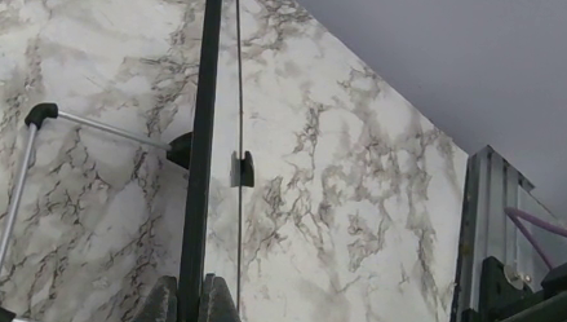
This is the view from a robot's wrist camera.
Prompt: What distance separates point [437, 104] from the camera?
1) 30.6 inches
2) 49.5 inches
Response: 1

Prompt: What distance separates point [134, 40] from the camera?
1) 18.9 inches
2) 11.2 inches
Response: 1

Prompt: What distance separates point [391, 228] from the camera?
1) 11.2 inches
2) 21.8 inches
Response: 2

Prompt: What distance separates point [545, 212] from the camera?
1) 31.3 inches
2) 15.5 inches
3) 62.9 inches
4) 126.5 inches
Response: 1

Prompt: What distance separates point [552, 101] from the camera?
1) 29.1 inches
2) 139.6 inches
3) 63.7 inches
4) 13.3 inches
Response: 1

